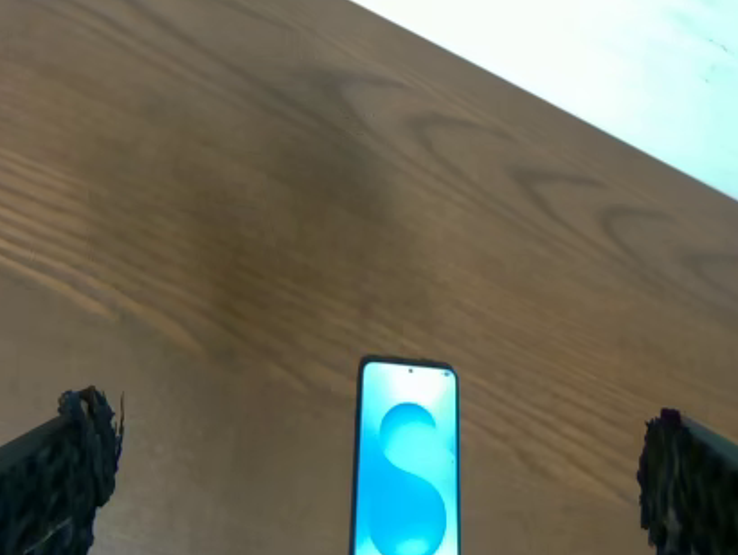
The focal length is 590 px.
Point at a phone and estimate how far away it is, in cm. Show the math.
Location: (404, 494)
Edges: (355, 460), (458, 460)
Size in pixels = 458 - 355 = 103 px
Actual size ≈ 7.4 cm
Distance = focal length × actual size / size in pixels = 590 × 7.4 / 103 = 42.4 cm
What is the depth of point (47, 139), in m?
0.403
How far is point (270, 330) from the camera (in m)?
0.408
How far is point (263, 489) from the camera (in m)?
0.369
